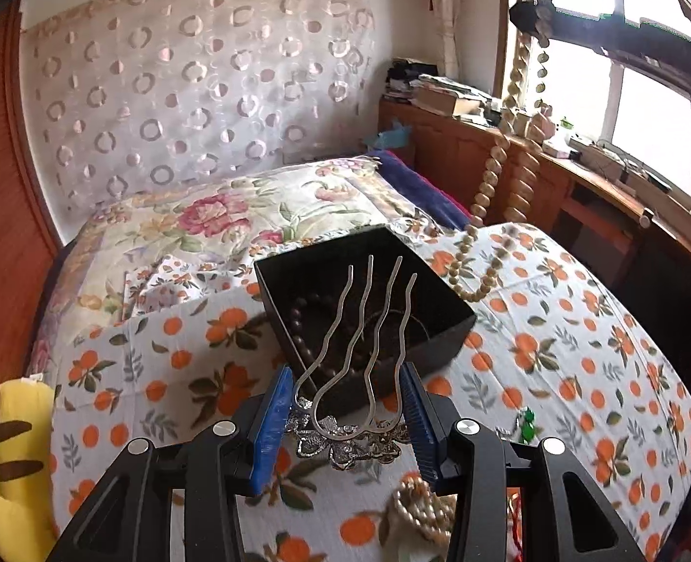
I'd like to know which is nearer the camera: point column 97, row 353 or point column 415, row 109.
point column 97, row 353

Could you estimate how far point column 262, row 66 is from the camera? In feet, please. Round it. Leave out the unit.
5

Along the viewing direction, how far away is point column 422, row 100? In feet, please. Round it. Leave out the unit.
5

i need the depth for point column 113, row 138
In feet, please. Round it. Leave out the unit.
4

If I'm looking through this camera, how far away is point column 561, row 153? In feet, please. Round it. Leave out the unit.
3

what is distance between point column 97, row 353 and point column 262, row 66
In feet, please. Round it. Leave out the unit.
6

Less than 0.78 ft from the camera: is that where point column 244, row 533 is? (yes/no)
Yes

